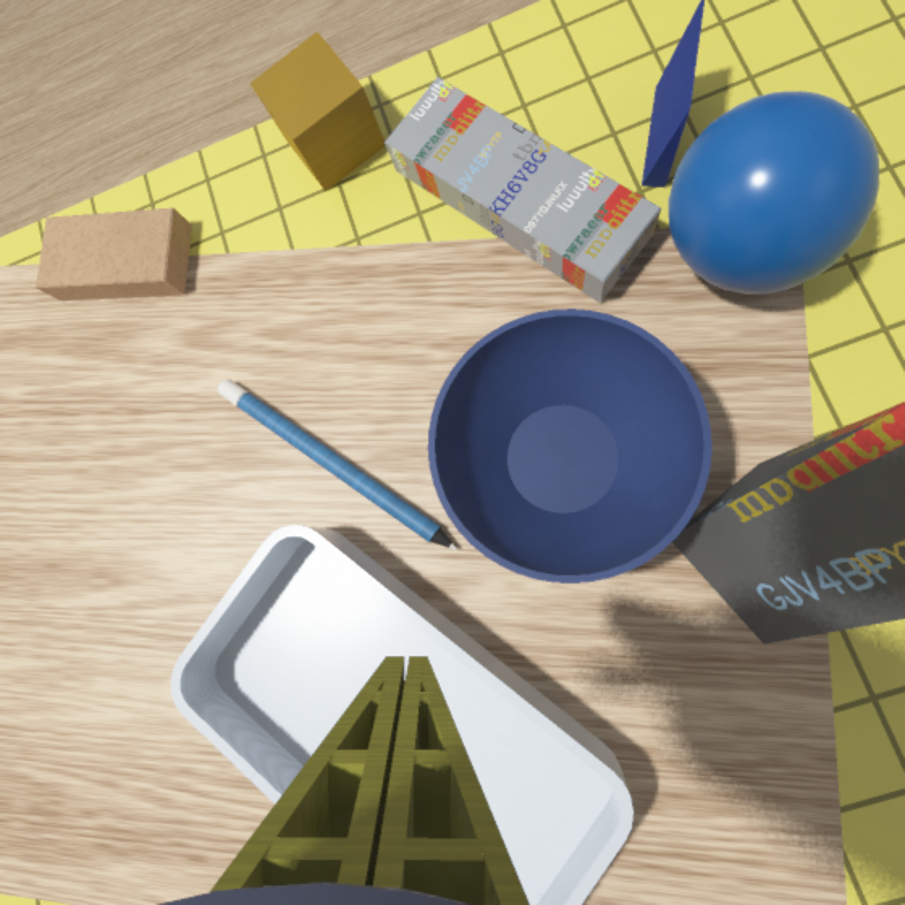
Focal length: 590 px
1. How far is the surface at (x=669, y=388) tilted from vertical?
21 degrees
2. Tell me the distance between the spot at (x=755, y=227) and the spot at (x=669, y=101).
0.087 m
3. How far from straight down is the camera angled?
13 degrees
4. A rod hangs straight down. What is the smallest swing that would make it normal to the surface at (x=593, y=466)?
0 degrees
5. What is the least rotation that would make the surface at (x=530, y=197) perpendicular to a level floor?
90 degrees
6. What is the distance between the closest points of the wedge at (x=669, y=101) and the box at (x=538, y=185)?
0.017 m
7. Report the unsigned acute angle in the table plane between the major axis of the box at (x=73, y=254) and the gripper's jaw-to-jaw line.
1 degree
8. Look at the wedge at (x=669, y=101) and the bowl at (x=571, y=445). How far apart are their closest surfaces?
0.083 m
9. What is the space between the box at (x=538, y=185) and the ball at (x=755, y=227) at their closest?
0.003 m
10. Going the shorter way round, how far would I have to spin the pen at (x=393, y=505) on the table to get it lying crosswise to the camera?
34 degrees
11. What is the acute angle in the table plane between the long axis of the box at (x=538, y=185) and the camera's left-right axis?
39 degrees
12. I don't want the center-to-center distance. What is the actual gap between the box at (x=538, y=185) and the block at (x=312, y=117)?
0.014 m
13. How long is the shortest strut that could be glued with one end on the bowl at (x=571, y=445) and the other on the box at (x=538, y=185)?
0.029 m
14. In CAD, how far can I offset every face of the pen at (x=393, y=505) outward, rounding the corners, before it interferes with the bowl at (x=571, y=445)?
0.025 m
